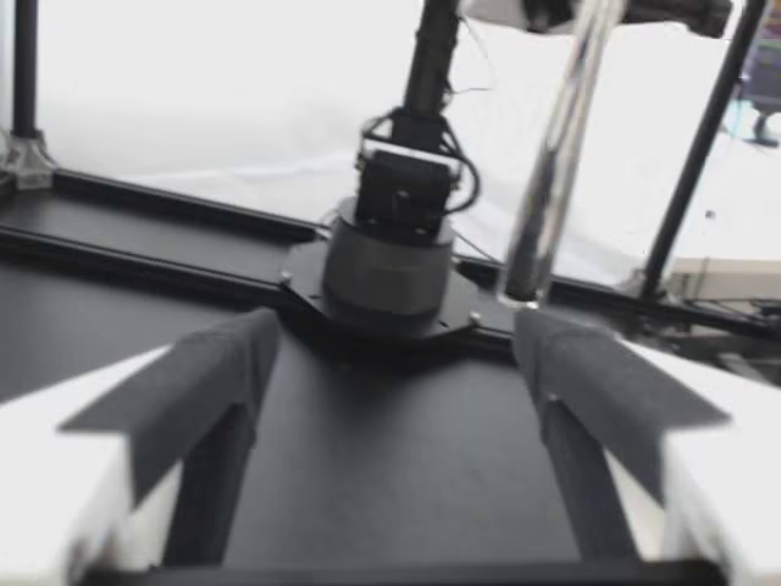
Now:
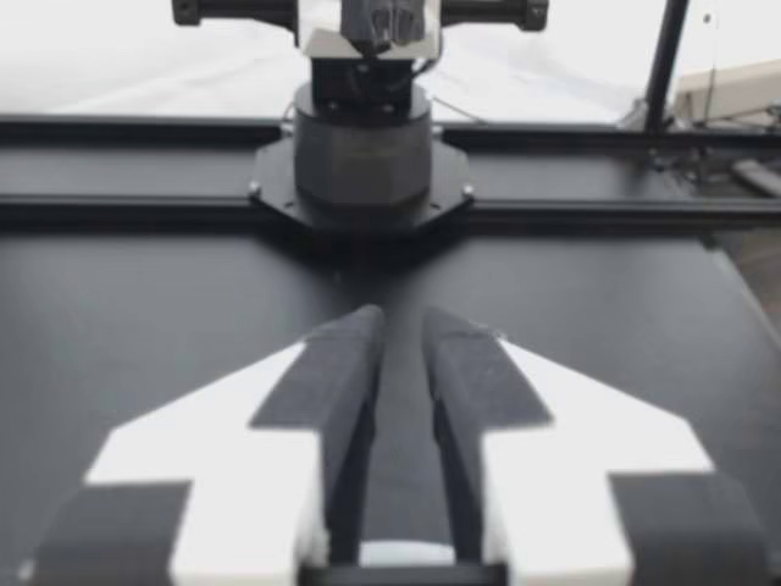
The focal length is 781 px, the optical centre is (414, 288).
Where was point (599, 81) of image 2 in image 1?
[606, 248]
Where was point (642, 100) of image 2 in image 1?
[640, 271]
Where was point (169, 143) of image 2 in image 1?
[214, 225]
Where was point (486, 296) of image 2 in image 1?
[474, 411]
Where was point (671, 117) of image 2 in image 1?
[664, 291]
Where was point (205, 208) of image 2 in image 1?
[239, 286]
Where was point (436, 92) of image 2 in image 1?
[461, 230]
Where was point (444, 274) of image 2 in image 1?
[440, 384]
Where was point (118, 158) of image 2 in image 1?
[168, 229]
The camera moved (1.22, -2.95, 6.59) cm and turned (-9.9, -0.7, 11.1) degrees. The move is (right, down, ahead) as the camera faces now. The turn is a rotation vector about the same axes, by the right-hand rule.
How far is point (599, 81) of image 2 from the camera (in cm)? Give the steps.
In image 1: (606, 248)
Lens distortion: small
With the camera's turn undone = (606, 248) rotated by (9.9, 0.7, -11.1) degrees = (597, 72)
Parallax in y = 72 - 81 = -9 px, too small to triangulate
Depth ≈ 92.0 cm
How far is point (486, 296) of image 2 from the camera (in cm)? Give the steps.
In image 1: (474, 411)
Lens distortion: small
With the camera's turn undone = (474, 411) rotated by (9.9, 0.7, -11.1) degrees = (492, 261)
Parallax in y = 261 - 296 = -35 px
Pixels from centre = 261 - 288 = -27 px
Depth = (focal length · move down - pixels from centre · move ahead) / parallax = (781 · (-2.95) - (-27) · 6.59) / (-35) = (-2303.95 - (-177.93)) / (-35) = -2126.02 / (-35) = 60.7 cm
